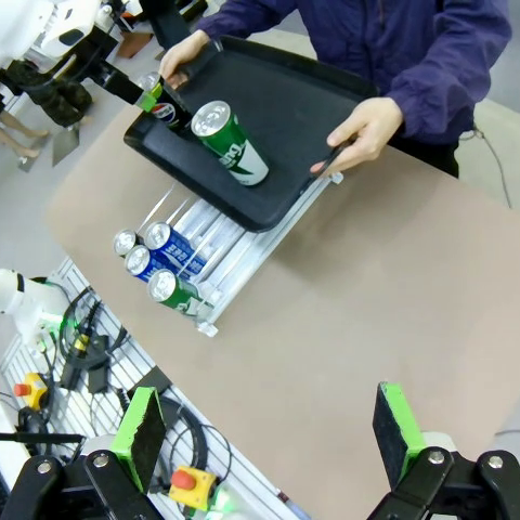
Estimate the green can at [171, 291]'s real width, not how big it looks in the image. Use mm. 46 mm
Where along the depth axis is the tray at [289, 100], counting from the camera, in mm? 612 mm
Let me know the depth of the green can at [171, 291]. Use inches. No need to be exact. 23 in
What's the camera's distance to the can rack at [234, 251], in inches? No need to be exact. 29 in
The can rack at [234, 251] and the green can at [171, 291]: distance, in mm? 180 mm
